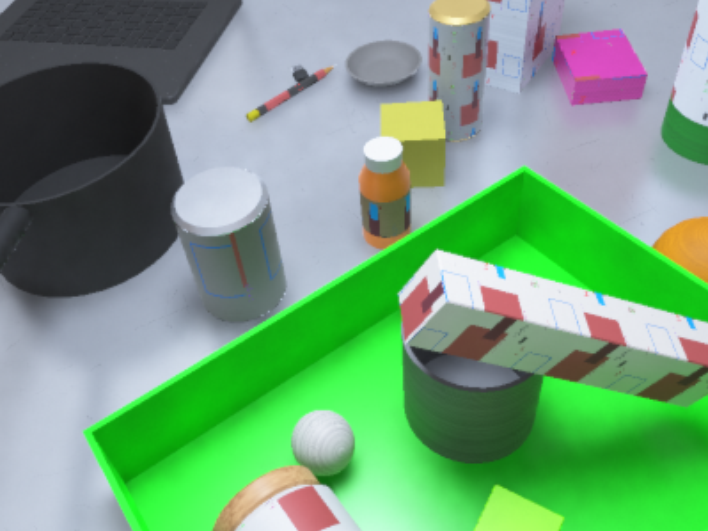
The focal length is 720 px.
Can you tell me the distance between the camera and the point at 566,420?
0.512 metres

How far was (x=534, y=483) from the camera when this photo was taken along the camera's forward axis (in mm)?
483

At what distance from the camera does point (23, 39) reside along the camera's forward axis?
90.9 cm

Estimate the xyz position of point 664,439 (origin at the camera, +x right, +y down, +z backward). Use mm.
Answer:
(202, 114, -500)

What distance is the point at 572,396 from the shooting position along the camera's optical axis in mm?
524

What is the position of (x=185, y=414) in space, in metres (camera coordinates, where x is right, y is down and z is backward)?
(-0.117, 0.103, -0.493)

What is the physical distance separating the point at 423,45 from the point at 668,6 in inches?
10.99

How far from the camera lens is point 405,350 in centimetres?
45.4

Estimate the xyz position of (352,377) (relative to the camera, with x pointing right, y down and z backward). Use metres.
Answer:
(-0.002, 0.083, -0.545)

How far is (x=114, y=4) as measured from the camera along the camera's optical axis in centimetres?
95.2

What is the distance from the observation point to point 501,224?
60.5 centimetres

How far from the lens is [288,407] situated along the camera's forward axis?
53.0 centimetres

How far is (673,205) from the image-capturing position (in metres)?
0.645
